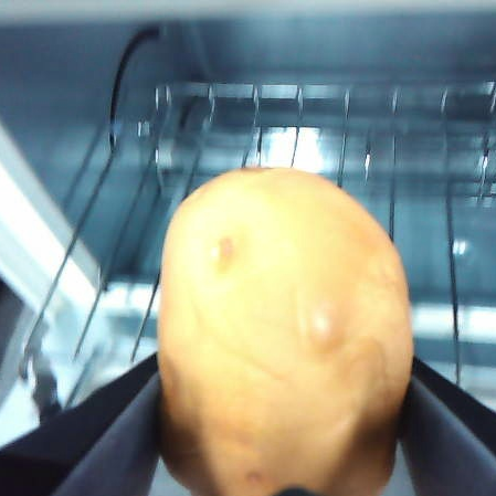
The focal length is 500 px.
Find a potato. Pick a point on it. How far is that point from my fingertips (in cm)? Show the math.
Where the fingertips would meet: pixel (287, 359), depth ≈ 13.4 cm
Potato: pixel (285, 333), depth ≈ 8.6 cm
Forward = object depth - fingertip depth = 8.6 - 13.4 = -4.8 cm
Right of the fingertips ≈ 0.0 cm
Down from the fingertips ≈ -1.4 cm
Total distance = √(forward² + right² + down²) = √((-4.8)² + 0.0² + (-1.4)²) = 5.0 cm
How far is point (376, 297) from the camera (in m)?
0.10
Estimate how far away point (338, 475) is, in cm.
9.3
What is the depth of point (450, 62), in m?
0.32
